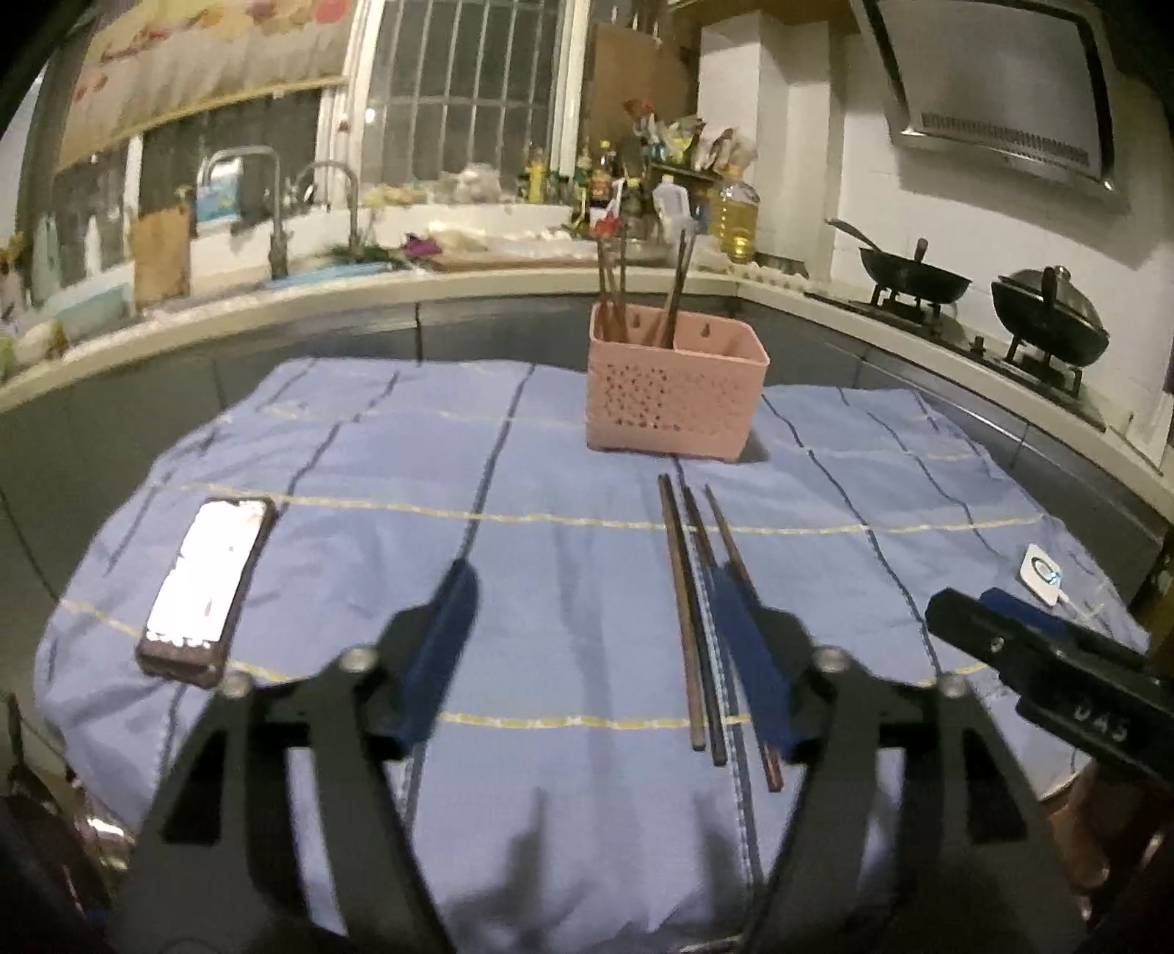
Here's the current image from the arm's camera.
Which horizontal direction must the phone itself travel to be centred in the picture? right
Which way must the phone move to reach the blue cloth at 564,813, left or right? right
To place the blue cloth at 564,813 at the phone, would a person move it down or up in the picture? up
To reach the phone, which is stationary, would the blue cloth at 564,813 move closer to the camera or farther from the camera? farther
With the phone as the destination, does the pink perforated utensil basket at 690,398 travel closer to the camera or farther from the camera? closer
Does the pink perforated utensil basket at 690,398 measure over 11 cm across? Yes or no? yes
